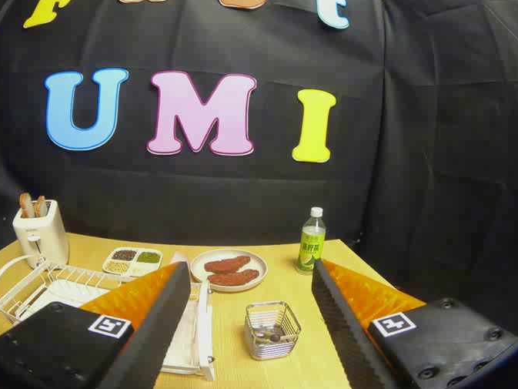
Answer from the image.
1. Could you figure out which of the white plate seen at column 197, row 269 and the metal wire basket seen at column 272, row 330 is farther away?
the white plate
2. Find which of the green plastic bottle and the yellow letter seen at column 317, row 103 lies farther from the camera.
the yellow letter
